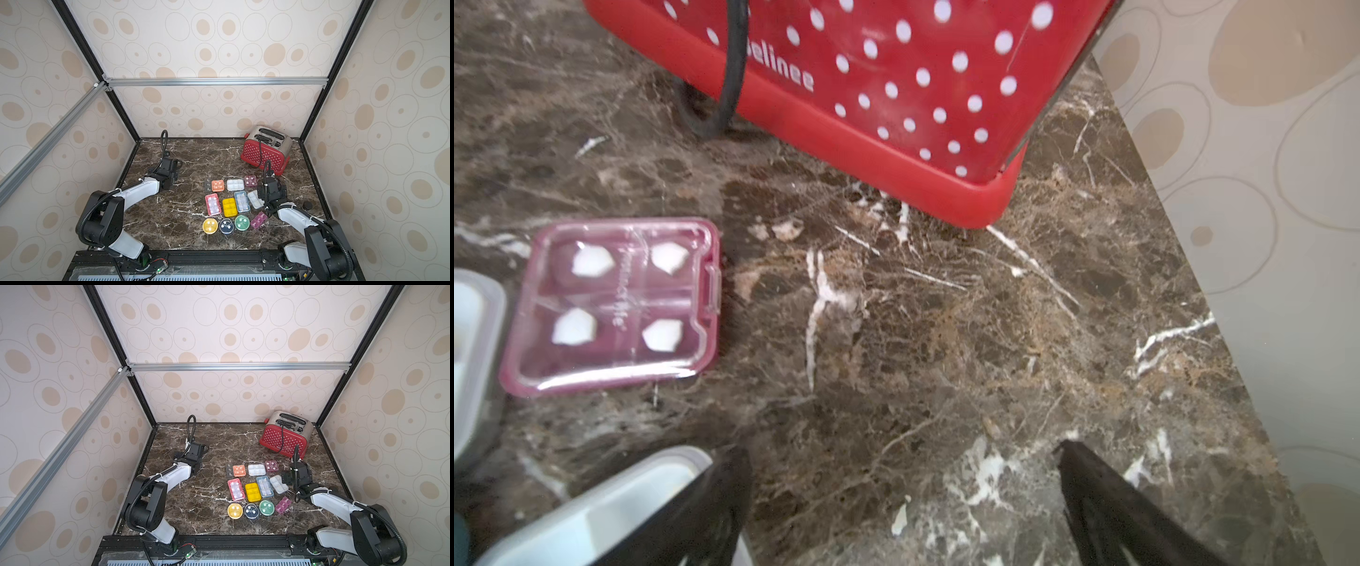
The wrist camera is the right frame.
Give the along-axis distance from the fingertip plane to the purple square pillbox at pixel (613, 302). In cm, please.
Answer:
6.0 centimetres
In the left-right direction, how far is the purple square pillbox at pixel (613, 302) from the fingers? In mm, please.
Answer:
133 millimetres left
